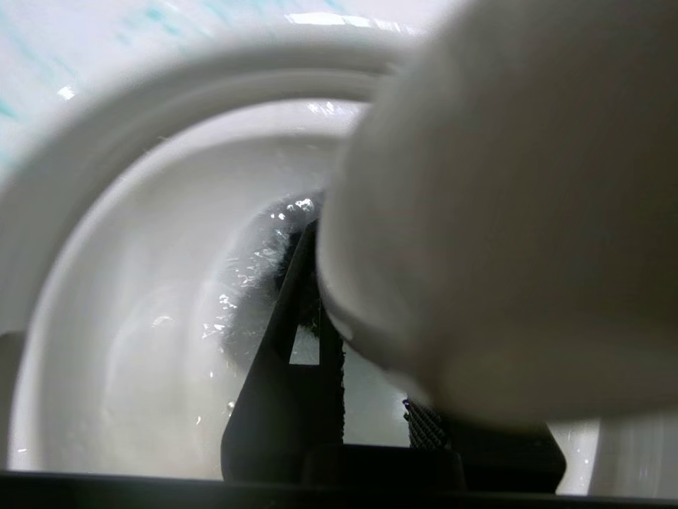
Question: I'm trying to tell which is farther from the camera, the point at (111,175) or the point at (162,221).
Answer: point at (162,221)

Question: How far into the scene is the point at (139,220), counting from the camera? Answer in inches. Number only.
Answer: 8.5

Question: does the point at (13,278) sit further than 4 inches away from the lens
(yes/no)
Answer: Yes

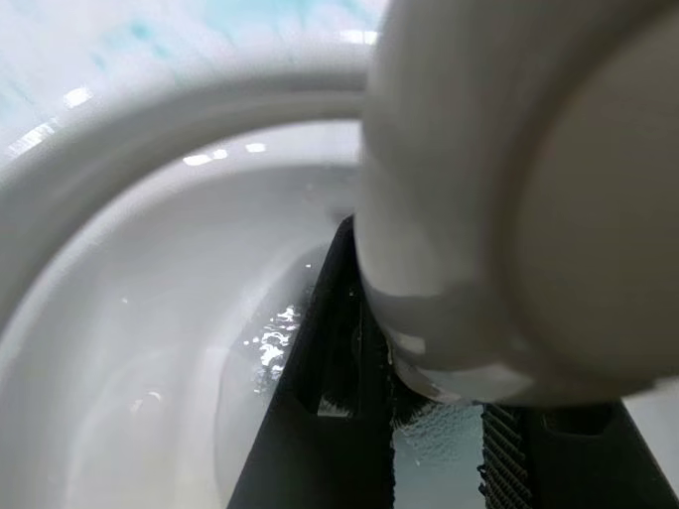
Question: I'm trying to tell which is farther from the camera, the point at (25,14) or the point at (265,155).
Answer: point at (265,155)

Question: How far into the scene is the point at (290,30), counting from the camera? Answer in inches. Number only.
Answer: 5.5

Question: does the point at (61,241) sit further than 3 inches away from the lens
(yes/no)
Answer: Yes

